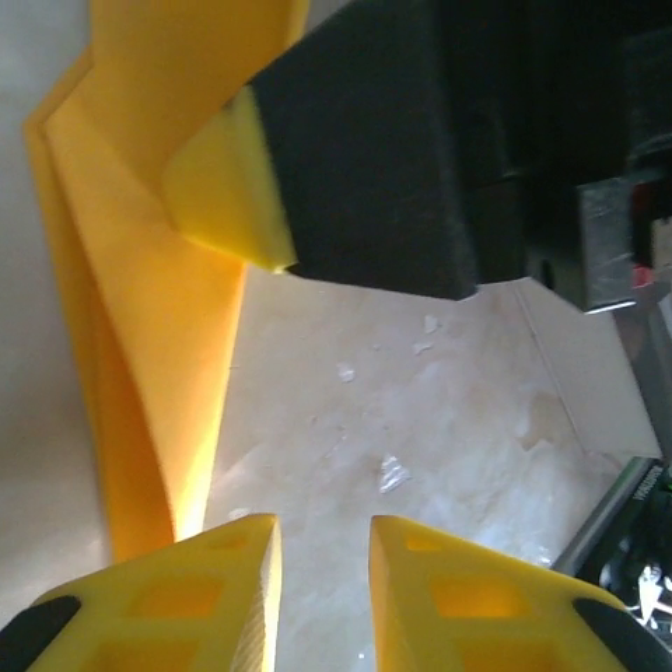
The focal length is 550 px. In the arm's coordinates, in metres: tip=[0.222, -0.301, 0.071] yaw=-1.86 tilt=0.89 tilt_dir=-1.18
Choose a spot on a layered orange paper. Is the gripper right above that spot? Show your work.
Layered orange paper: at (151, 300)
Where the gripper would land: (164, 487)
Error right in the image ≈ -0.006 m
Error up in the image ≈ 0.045 m
Image right, in the arm's axes = (cos(yaw), sin(yaw)) = (cos(-1.86), sin(-1.86)) = (-0.285, -0.958)
Image up, in the arm's axes = (-sin(yaw), cos(yaw)) = (0.958, -0.285)
Move = error right · image right + error up · image up = -0.006 · (-0.285, -0.958) + 0.045 · (0.958, -0.285) = (0.045, -0.007) m
Goal = tip + move = (0.222, -0.301) + (0.045, -0.007) = (0.267, -0.308) m
Length of the move = √(0.045² + (-0.007)²) = 0.046 m
Lined up (within 0.02 m)? 0.046 ≥ 0.02, so no
